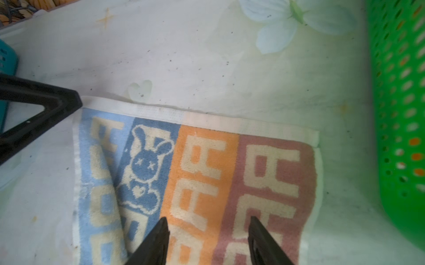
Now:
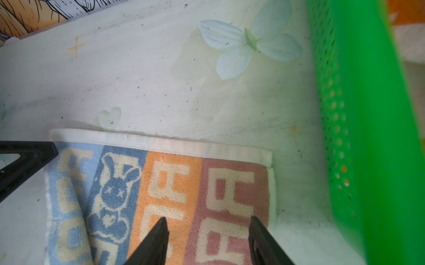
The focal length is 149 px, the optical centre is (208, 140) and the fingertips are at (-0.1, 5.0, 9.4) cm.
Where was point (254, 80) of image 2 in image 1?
[298, 55]
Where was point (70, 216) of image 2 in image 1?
[103, 183]
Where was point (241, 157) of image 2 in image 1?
[283, 135]
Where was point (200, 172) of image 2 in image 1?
[237, 149]
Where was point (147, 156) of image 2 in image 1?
[180, 129]
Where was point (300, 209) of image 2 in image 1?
[347, 193]
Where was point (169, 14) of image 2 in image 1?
out of view
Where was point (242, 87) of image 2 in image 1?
[284, 62]
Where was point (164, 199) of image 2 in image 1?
[197, 174]
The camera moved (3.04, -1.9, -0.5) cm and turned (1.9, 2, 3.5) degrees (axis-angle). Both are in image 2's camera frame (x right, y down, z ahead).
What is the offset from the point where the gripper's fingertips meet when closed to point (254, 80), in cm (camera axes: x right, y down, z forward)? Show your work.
In image 1: (298, 55)
Lens distortion: small
Corrected for the turn = (298, 55) rotated by (-1.9, -2, -3.5) degrees = (285, 58)
Parallax in x = 285 - 254 = 31 px
Pixels from centre = 285 - 208 = 77 px
Depth = (focal length * move right - pixels from centre * move ahead) / parallax = (149 * 3.04 - 77 * (-0.5)) / 31 = (452.96 - (-38.5)) / 31 = 491.46 / 31 = 15.9 cm
Right of the camera ~ 4.9 cm
Down from the camera ~ -6.0 cm
From the fingertips = (right, down, depth) - fingertips = (4.9, -6.0, 15.9) - (-0.1, 5.0, 9.4) = (5.0, -11.0, 6.5) cm
Between the fingers? no
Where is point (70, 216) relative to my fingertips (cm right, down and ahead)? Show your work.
In image 1: (103, 183)
Lens distortion: small
Corrected for the turn = (103, 183) rotated by (-1.9, -2, -3.5) degrees = (97, 196)
Parallax in x = 97 - 70 = 27 px
Pixels from centre = 97 - 208 = -111 px
Depth = (focal length * move right - pixels from centre * move ahead) / parallax = (149 * 3.04 - (-111) * (-0.5)) / 27 = (452.96 - 55.5) / 27 = 397.46 / 27 = 14.7 cm
Right of the camera ~ -13.7 cm
Down from the camera ~ 7.0 cm
From the fingertips = (right, down, depth) - fingertips = (-13.7, 7.0, 14.7) - (-0.1, 5.0, 9.4) = (-13.6, 2.0, 5.3) cm
Between the fingers? no
